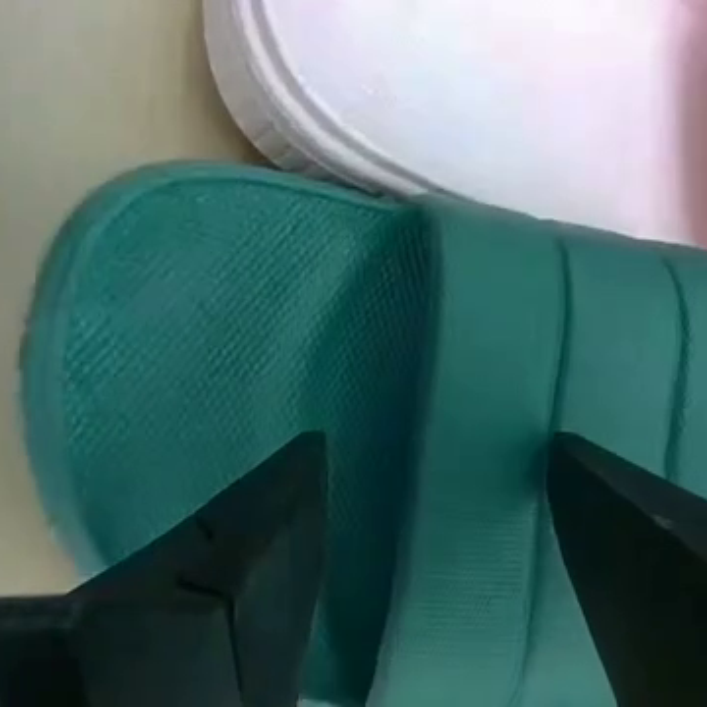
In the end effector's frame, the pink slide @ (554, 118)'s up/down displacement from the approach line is 5 cm up.
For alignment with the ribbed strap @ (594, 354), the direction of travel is right.
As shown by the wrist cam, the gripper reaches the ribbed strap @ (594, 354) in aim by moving up.
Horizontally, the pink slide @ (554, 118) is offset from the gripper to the right.
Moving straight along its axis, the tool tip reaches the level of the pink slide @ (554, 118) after 7 cm.
